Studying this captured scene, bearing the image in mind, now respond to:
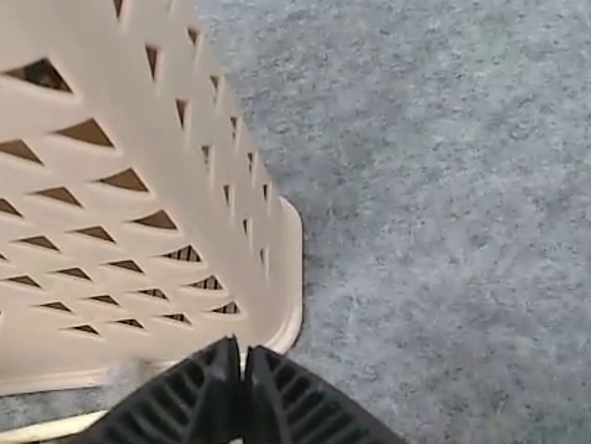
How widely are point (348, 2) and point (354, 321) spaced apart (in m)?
0.166

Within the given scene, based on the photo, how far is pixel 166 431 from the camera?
102 millimetres

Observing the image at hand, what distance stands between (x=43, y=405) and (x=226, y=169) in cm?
11.5

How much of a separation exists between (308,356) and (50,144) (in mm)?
111

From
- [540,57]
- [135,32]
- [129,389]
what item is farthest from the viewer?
[540,57]

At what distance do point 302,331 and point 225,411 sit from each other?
0.099 metres

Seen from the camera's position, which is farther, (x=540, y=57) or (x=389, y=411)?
(x=540, y=57)

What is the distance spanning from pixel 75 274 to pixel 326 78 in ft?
0.500

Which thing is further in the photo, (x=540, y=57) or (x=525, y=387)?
(x=540, y=57)

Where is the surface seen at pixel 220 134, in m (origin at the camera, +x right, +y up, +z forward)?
(-0.020, 0.024, 0.182)

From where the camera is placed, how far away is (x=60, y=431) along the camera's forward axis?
0.217 m

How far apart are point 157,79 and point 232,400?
71 millimetres

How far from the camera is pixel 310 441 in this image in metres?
0.101

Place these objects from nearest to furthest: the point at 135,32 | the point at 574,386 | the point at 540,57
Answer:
the point at 135,32
the point at 574,386
the point at 540,57

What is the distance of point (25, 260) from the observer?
16.8cm

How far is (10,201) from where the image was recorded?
0.490 feet

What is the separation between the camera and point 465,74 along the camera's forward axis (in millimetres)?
262

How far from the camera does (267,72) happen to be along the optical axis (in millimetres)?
300

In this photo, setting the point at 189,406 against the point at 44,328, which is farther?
the point at 44,328

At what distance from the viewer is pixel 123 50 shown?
0.425 feet

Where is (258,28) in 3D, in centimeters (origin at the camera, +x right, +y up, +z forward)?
(-1.8, 9.3, 32.3)

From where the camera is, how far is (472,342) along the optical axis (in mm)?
199

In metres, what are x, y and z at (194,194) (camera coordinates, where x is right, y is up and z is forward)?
(-0.025, 0.007, 0.160)
